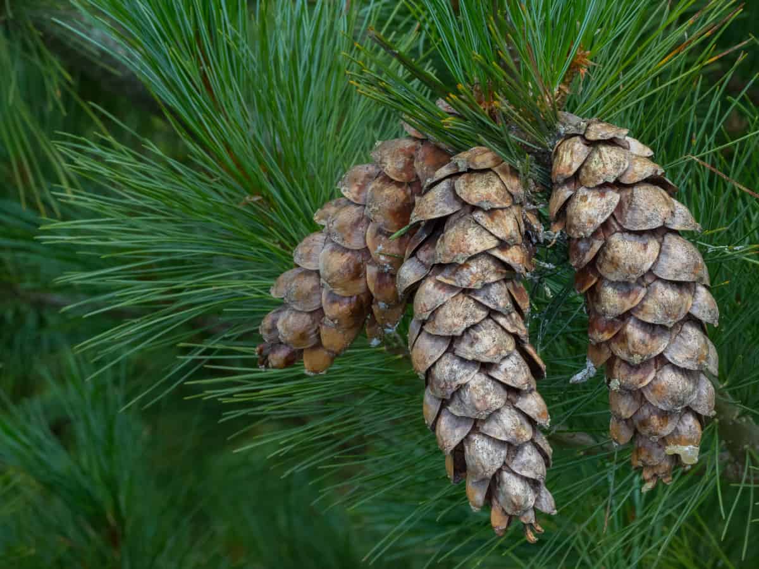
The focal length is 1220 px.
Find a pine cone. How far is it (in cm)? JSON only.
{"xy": [479, 336], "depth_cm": 45.1}
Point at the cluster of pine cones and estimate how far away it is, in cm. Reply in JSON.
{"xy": [494, 303], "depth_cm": 45.2}
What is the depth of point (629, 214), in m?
0.456
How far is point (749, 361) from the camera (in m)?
0.566
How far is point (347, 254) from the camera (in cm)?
50.2
